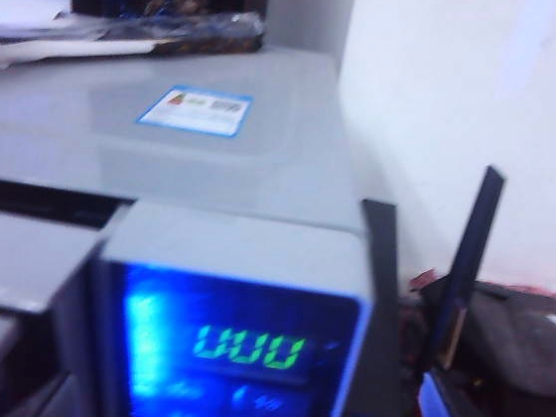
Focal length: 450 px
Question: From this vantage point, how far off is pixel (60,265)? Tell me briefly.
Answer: The distance between the lens and pixel (60,265) is 12.8 centimeters.

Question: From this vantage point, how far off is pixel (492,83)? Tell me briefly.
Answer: The distance between the lens and pixel (492,83) is 46.8 centimeters.

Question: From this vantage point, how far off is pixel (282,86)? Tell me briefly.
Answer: The distance between the lens and pixel (282,86) is 30.8 centimeters.

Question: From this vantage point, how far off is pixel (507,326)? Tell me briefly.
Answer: The distance between the lens and pixel (507,326) is 40.4 centimeters.

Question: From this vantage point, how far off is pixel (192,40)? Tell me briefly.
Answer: The distance between the lens and pixel (192,40) is 32.9 centimeters.

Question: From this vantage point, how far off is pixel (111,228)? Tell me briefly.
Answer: The distance between the lens and pixel (111,228) is 14.4 centimeters.

